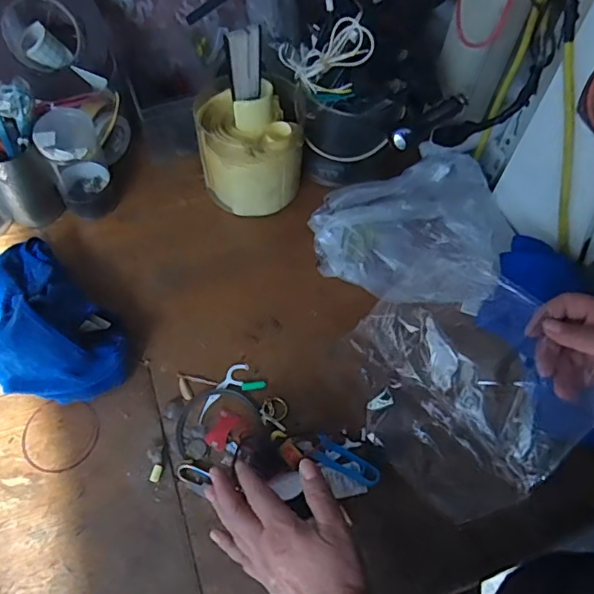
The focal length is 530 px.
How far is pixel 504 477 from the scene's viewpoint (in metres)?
0.42

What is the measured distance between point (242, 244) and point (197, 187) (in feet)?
0.34

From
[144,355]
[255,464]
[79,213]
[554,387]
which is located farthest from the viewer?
[79,213]

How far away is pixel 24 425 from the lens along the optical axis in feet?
1.68

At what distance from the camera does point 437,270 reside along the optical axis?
1.804ft

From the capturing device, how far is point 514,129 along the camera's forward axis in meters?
0.67

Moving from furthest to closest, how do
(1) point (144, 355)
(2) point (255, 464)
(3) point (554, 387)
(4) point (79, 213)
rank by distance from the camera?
(4) point (79, 213) > (1) point (144, 355) > (2) point (255, 464) > (3) point (554, 387)

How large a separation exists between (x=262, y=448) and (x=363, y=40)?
15.83 inches

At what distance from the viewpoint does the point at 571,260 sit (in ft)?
1.87

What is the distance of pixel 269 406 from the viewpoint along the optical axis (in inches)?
21.09

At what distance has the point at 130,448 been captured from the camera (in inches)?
20.02

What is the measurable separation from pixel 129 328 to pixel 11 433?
152mm

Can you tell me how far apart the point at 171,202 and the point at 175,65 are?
213mm

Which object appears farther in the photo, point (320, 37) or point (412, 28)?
point (412, 28)

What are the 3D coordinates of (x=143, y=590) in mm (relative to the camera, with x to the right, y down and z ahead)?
(-131, 249, 447)

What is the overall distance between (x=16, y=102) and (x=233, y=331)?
1.068ft

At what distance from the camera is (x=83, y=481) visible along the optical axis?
49.2 cm

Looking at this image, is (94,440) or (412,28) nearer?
(94,440)

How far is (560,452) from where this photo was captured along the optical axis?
40.6 centimetres

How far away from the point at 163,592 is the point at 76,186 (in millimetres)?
463

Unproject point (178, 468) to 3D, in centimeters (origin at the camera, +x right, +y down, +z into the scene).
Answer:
(-11.3, 16.2, 49.8)

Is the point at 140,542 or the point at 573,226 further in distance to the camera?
the point at 573,226

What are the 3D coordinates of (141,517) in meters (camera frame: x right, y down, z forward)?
(-0.142, 0.200, 0.477)
